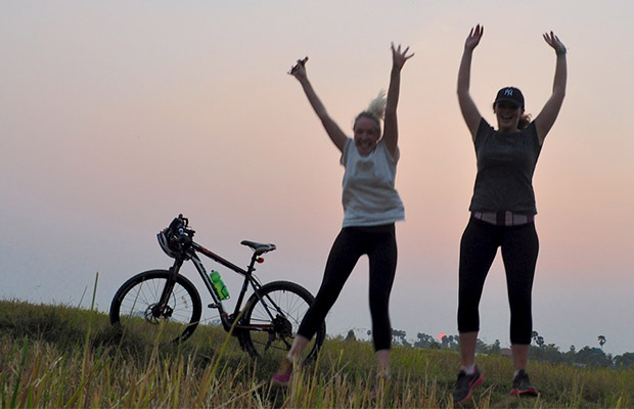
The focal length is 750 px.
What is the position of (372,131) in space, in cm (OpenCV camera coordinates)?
(40, -52, 535)

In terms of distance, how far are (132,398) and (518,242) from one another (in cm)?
323

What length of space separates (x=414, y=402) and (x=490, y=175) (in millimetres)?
2175

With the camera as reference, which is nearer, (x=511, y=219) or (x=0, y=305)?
(x=511, y=219)

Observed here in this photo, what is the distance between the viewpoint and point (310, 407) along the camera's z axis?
3213 millimetres

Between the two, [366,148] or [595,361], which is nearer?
[366,148]

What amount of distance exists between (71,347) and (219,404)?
4.04 meters

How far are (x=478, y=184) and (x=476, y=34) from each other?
1152mm

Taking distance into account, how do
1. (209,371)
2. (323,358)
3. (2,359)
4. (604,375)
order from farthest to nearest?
(604,375)
(323,358)
(2,359)
(209,371)

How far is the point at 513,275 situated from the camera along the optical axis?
17.3 feet

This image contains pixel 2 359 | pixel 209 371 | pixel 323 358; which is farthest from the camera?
pixel 323 358

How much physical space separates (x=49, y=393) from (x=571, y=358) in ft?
27.8

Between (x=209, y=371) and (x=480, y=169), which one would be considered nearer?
(x=209, y=371)

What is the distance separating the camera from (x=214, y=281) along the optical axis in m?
7.65

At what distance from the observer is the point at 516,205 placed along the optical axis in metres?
5.14

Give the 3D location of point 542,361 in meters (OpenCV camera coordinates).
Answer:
(3.15, 2.19, 10.52)

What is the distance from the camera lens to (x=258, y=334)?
775 centimetres

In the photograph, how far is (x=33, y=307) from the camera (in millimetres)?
9406

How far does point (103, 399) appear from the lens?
3242mm

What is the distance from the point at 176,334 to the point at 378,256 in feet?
12.6

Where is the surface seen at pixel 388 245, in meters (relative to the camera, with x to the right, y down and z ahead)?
(0.49, 0.29, 5.24)

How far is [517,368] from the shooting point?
17.4 feet

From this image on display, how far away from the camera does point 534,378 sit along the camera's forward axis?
798 cm
